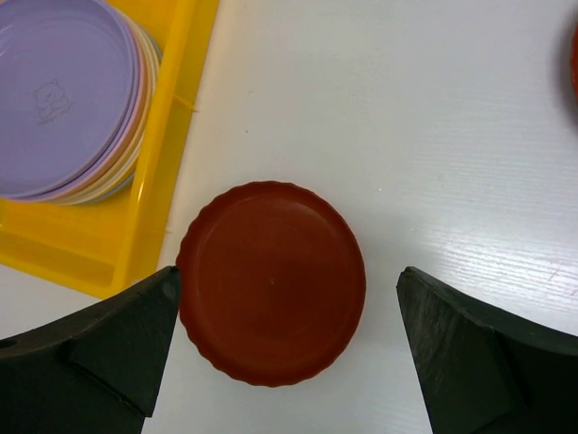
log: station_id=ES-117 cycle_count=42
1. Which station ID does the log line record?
The log line records station ID ES-117.
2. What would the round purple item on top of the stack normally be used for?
It looks like a plate, which is normally used for serving food.
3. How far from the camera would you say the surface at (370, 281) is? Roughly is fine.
12 inches
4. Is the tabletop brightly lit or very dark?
Fairly brightly lit
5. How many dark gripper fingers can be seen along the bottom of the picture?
Two
